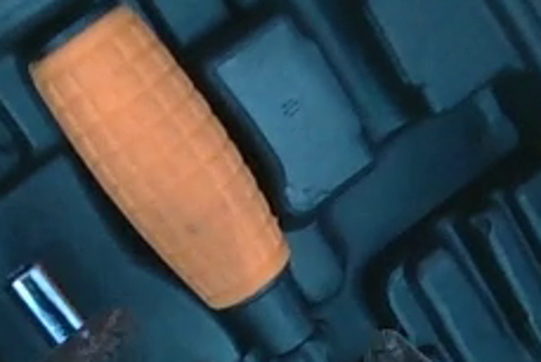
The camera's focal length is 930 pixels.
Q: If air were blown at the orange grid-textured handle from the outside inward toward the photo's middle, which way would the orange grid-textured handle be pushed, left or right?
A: right
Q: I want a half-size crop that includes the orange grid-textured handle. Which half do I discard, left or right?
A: right
